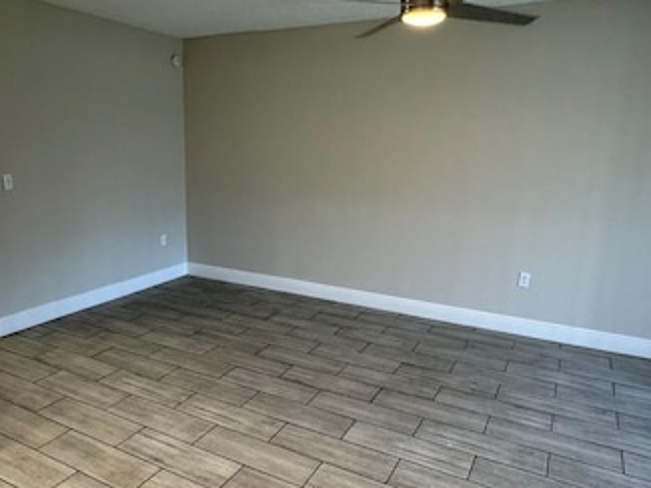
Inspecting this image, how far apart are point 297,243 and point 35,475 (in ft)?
10.1

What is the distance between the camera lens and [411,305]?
4.49 meters

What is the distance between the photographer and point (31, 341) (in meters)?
3.53

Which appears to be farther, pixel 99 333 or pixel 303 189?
pixel 303 189

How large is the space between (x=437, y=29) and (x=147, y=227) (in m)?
3.11

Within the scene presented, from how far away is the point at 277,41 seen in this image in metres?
4.58

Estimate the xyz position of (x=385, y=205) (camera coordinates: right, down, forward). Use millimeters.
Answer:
(494, -333, 4459)

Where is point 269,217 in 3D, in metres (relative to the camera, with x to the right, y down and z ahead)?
(-0.58, -0.26, 4.95)

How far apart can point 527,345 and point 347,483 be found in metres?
2.20

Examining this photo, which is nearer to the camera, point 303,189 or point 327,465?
point 327,465

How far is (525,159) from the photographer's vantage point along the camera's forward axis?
3925 mm

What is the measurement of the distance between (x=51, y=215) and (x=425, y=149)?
9.99 ft

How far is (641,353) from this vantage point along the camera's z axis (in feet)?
12.5

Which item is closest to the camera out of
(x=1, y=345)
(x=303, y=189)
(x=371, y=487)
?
(x=371, y=487)

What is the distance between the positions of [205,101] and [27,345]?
2.79m

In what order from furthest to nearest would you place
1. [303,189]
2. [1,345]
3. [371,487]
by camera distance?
[303,189] → [1,345] → [371,487]

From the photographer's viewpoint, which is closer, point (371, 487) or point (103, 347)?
point (371, 487)

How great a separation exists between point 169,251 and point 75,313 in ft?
4.17

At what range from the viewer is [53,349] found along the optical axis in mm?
3427

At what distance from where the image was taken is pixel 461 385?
3.27 m

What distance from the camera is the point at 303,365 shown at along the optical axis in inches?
136

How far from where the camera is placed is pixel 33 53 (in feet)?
11.7

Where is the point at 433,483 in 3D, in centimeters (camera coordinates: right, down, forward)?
(48, 109, 234)
